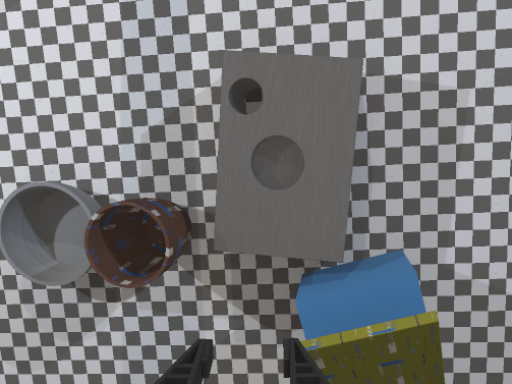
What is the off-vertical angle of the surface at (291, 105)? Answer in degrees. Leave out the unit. 90
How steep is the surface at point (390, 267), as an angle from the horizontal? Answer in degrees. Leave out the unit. 90
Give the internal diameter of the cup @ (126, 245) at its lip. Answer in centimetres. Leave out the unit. 5.9
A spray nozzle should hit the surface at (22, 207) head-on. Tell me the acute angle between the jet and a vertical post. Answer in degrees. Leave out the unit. 77
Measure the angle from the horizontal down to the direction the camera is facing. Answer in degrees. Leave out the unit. 79
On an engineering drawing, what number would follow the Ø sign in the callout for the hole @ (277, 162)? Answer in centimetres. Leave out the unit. 4.1
